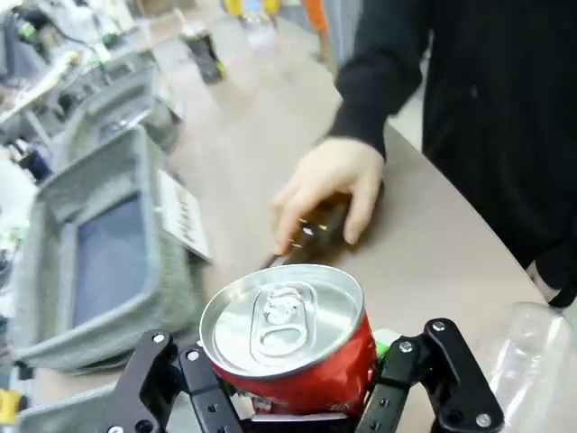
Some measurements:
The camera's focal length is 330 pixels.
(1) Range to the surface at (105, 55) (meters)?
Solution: 1.658 m
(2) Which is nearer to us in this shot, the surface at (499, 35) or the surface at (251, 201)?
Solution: the surface at (499, 35)
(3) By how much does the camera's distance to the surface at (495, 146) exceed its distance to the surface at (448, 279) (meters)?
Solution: 0.048 m
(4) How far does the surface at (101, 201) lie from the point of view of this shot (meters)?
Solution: 0.456 m
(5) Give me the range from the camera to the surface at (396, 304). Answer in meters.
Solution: 0.298 m
